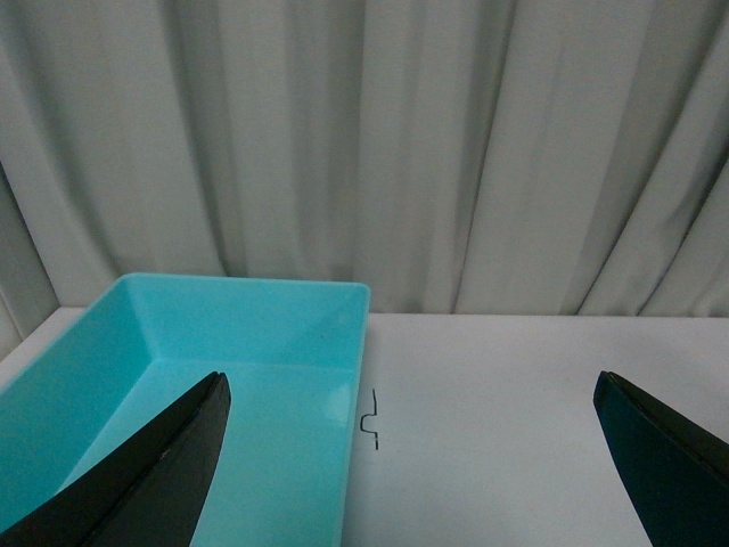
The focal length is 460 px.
Teleop check — nudging the hand 200 millimeters forward, would it still be short of the turquoise bin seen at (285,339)? yes
How far left/right must the TCP travel to sit in line with the turquoise bin, in mm? left: 89 millimeters
